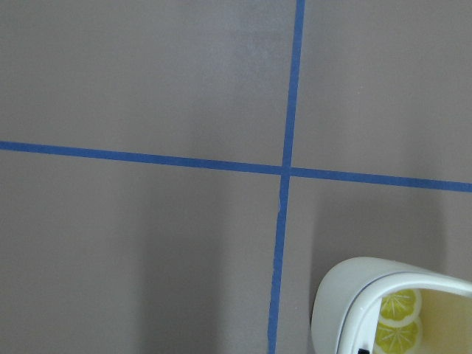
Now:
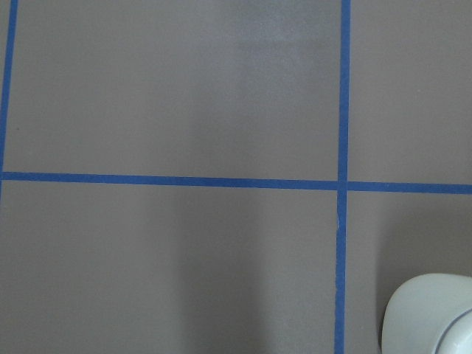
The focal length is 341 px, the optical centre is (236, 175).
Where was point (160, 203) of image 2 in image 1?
[109, 177]
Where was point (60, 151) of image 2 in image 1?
[13, 120]
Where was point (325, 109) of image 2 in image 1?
[275, 98]
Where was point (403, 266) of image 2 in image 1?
[336, 250]
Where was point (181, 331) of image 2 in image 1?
[120, 304]
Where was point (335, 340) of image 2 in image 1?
[269, 318]
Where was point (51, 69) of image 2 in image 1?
[11, 39]
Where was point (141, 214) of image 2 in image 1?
[89, 187]
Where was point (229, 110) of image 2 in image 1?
[184, 92]
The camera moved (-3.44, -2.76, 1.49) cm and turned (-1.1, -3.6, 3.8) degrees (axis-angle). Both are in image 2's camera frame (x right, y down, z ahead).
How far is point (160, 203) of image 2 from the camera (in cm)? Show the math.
Match in image 1: (109, 177)
Lens distortion: small
Corrected for the turn = (109, 177) rotated by (1.1, 3.6, -3.8) degrees = (133, 178)
Shift in x = 133 − 160 = -27 px
Pixels from centre = 133 − 236 = -103 px
Depth = (focal length × move right − pixels from centre × move ahead) / shift = (341 × (-3.44) − (-103) × 1.49) / (-27) = (-1173.04 − (-153.47)) / (-27) = -1019.57 / (-27) = 37.8 cm
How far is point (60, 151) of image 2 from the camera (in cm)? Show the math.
Match in image 1: (13, 120)
Lens distortion: small
Corrected for the turn = (13, 120) rotated by (1.1, 3.6, -3.8) degrees = (39, 129)
Shift in y = 129 − 151 = -22 px
Pixels from centre = 129 − 175 = -46 px
Depth = (focal length × move down − pixels from centre × move ahead) / shift = (341 × (-2.76) − (-46) × 1.49) / (-22) = (-941.16 − (-68.54)) / (-22) = -872.62 / (-22) = 39.7 cm
